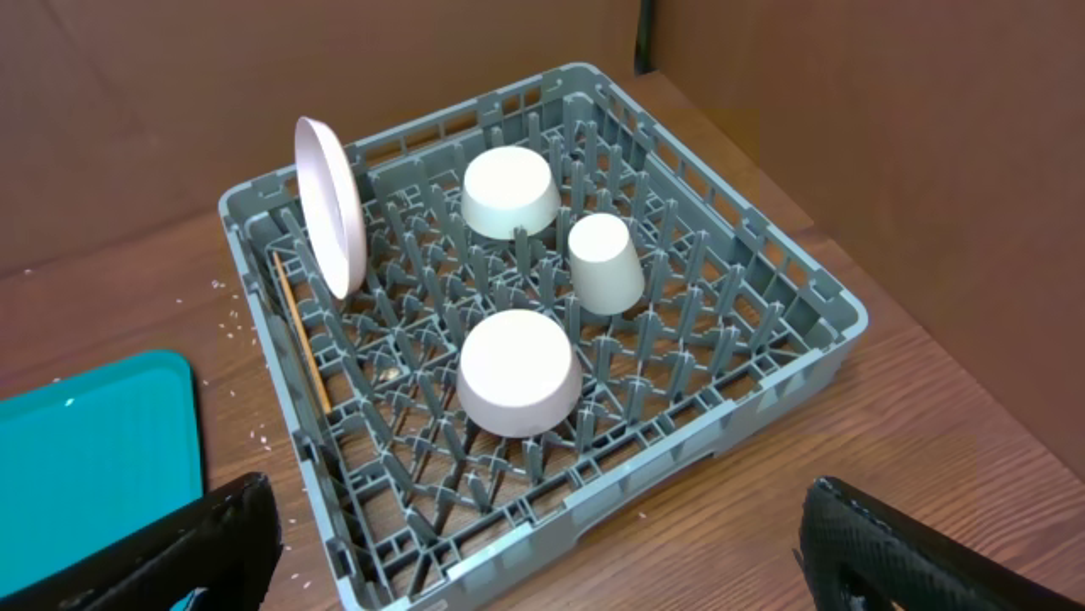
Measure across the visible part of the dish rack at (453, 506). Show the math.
Actual size ≈ 48.6 cm
Edges: (287, 421), (786, 237)
Size in the image = sqrt((786 - 287)^2 + (421 - 237)^2) = 532 px
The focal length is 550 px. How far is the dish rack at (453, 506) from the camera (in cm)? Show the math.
Depth = focal length * actual size / size in the image = 550 * 48.6 / 532 = 50.2 cm
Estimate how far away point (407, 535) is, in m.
0.478
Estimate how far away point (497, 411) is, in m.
0.465
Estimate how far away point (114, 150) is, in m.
0.632
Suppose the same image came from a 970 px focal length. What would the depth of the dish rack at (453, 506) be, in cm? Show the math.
Depth = focal length * actual size / size in the image = 970 * 48.6 / 532 = 88.6 cm
